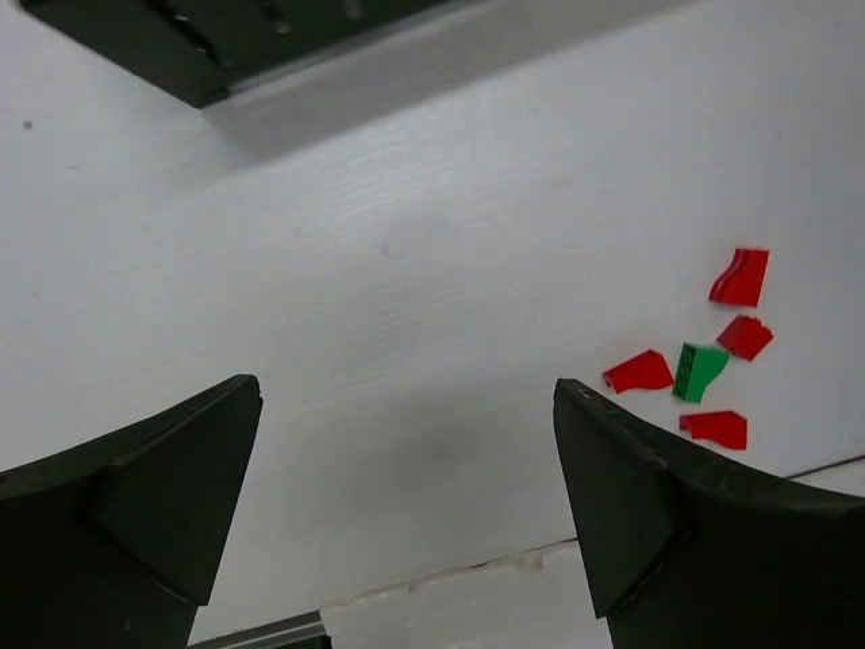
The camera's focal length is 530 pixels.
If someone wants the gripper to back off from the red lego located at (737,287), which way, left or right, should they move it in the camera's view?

left

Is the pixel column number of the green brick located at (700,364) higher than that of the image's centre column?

yes

